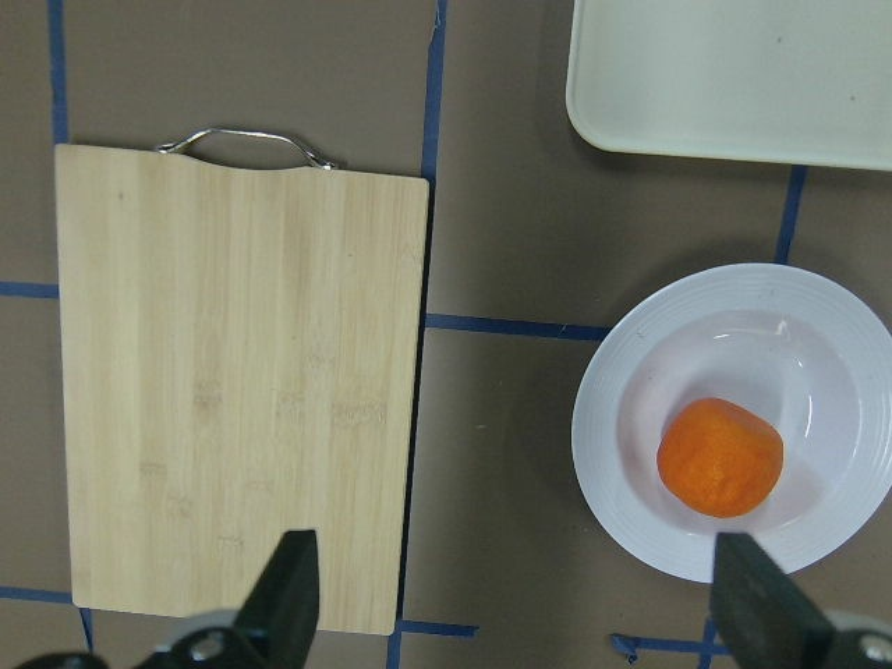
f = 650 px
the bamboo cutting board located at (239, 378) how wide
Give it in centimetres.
24.2 cm
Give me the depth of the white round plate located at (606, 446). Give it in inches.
17.2 in
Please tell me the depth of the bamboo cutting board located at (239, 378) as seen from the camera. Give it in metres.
0.447 m
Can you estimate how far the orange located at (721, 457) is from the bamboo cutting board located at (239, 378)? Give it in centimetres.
31.9 cm
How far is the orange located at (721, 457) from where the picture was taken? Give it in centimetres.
39.7 cm
